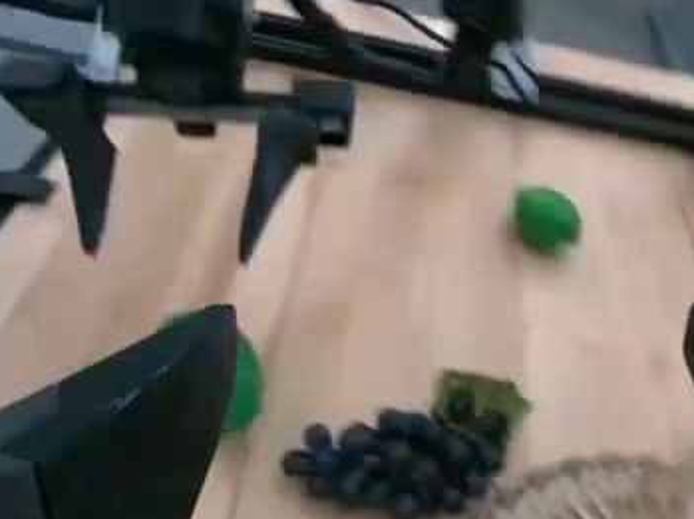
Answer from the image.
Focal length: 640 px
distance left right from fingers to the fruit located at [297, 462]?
0.071 m to the left.
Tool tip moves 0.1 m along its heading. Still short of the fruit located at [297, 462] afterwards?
Yes.
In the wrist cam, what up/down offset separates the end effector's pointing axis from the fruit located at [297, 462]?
0.214 m down.
